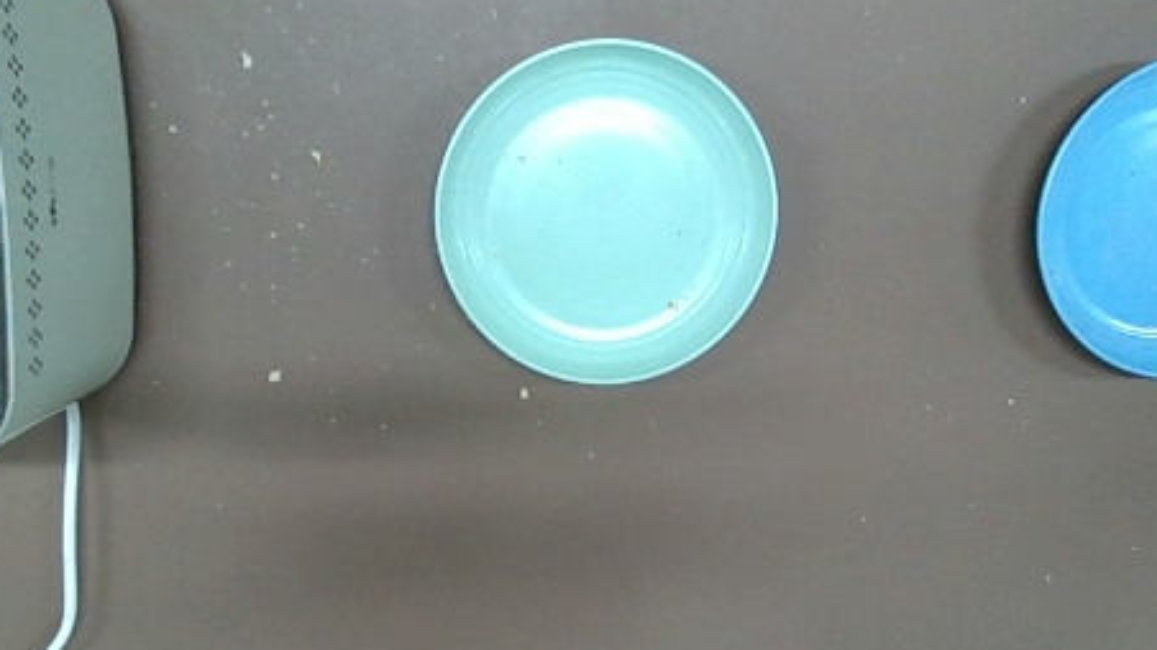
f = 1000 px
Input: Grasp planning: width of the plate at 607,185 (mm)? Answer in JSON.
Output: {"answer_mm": 198}
